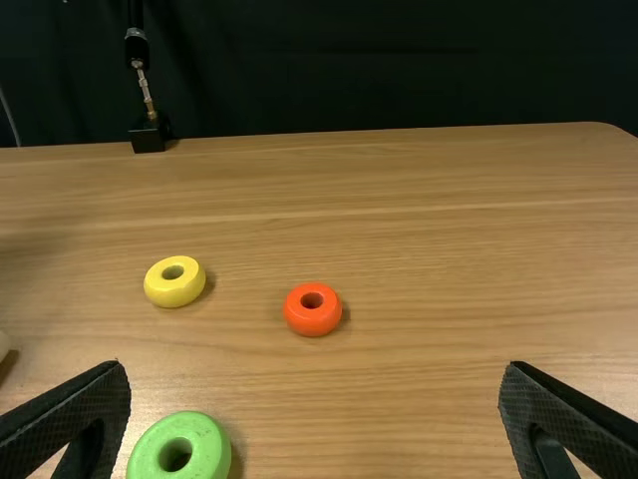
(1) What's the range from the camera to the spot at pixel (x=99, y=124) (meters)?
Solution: 0.690 meters.
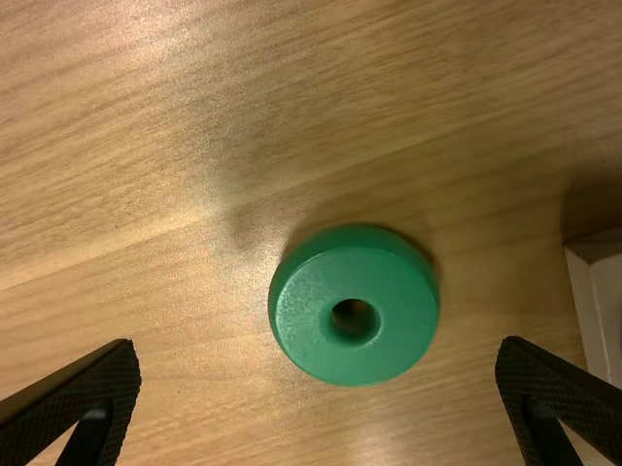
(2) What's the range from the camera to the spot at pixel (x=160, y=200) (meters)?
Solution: 0.134 meters.
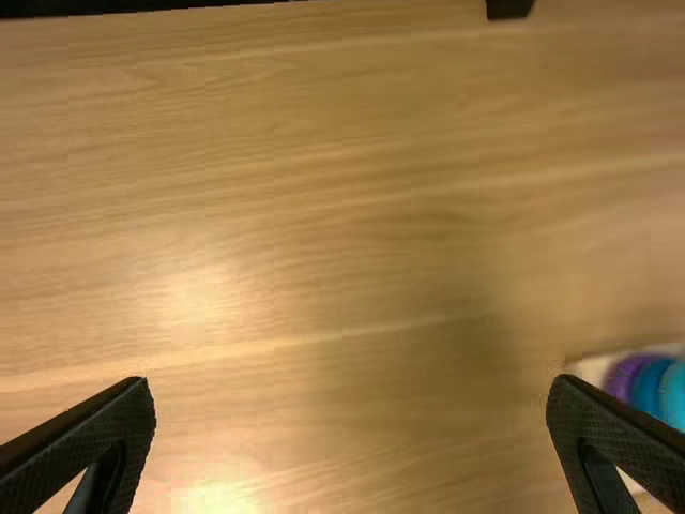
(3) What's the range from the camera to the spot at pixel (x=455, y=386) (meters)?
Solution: 0.300 meters.
